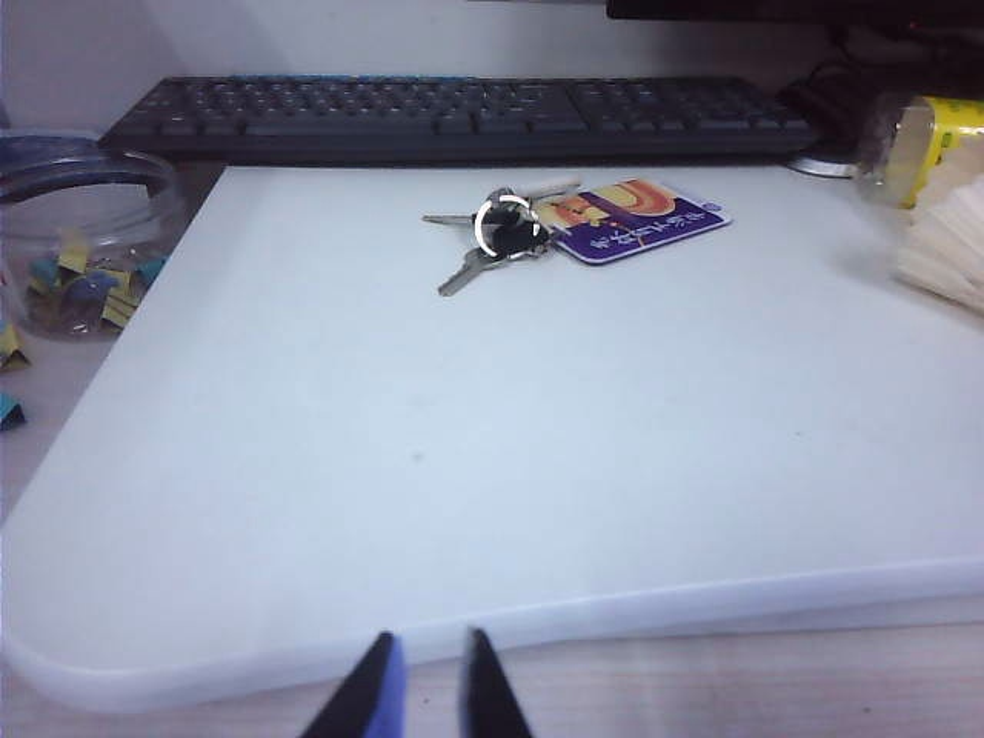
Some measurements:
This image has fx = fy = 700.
> how far forward must the claw go to be level with the purple tag at pixel (631,220)
Use inches. Round it.
12
> how far sideways is the purple tag at pixel (631,220) from the tool tip
Use inches. Round it.
3 to the right
